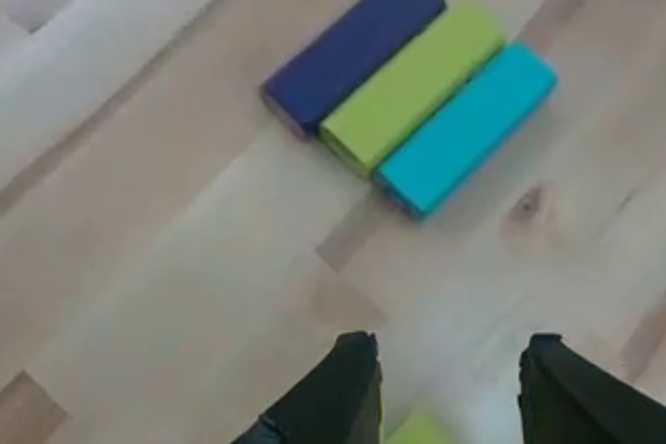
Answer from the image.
Depth of the cyan block at (x=456, y=139) from the viewer in cm?
Answer: approximately 24.7 centimetres
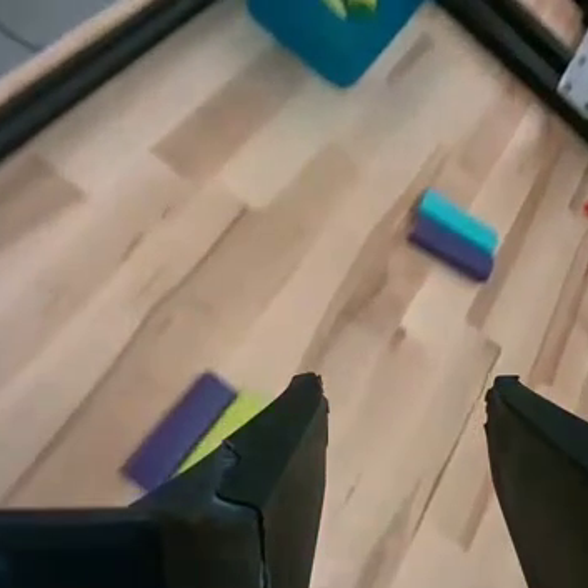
Depth of the purple block at (x=182, y=427) from the viewer in cm?
Answer: approximately 31.9 centimetres
